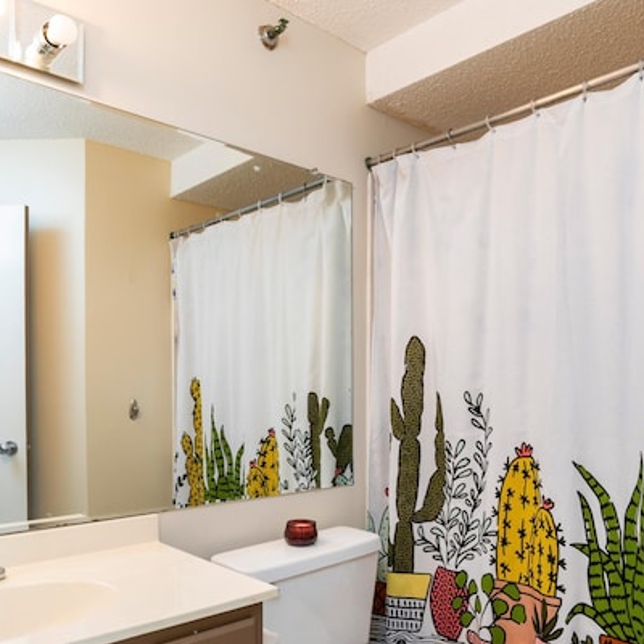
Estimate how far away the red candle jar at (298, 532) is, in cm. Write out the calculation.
Edge pixels: (284, 532), (317, 532)
Physical size ~ 10.3 cm
Apparent size = 317 - 284 = 33 px
Focal length ~ 600 px
Depth = focal length * physical size / apparent size = 600 * 10.3 / 33 = 187.3 cm
